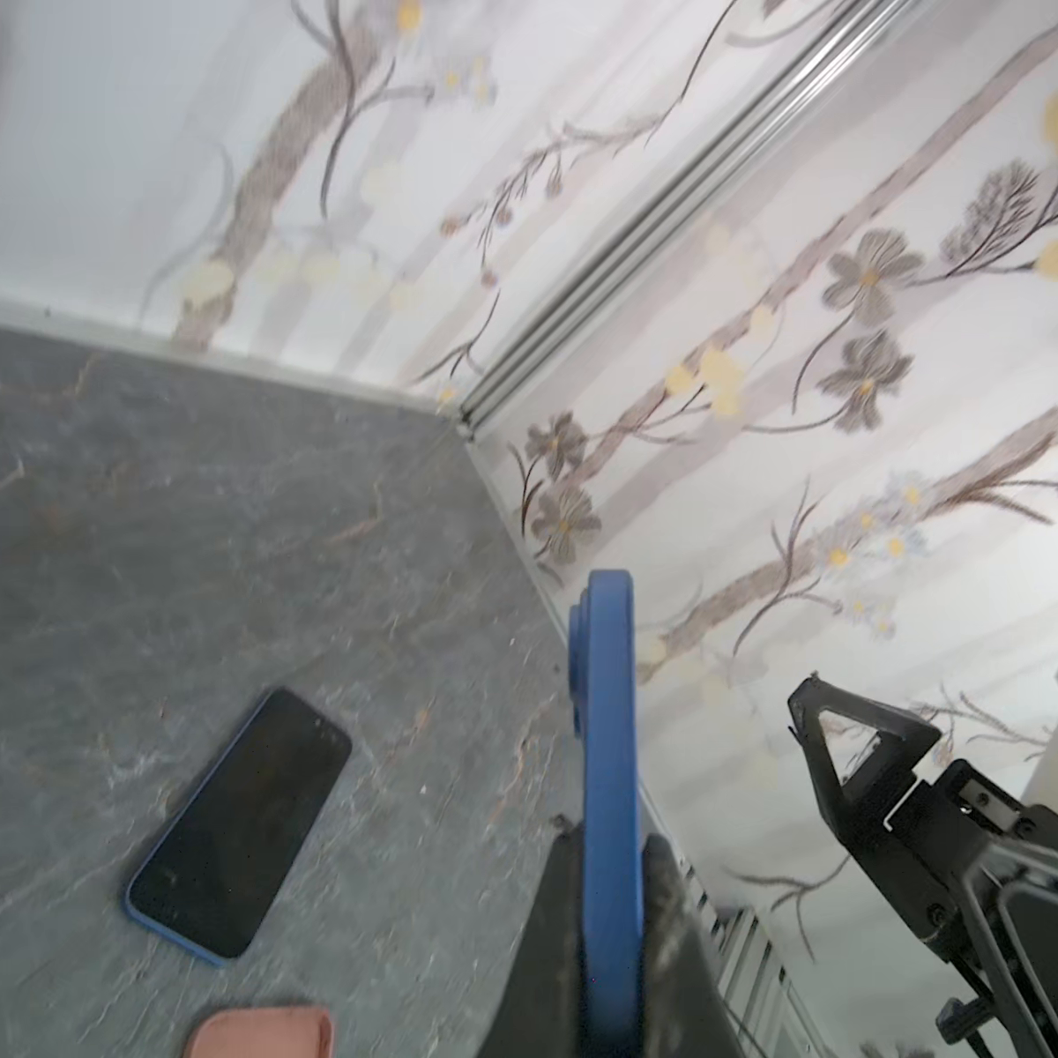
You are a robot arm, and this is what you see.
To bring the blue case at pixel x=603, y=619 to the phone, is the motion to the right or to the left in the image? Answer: left
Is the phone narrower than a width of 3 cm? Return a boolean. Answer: false
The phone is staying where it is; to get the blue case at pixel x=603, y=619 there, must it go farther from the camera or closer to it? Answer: farther
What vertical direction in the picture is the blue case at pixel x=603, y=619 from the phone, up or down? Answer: up
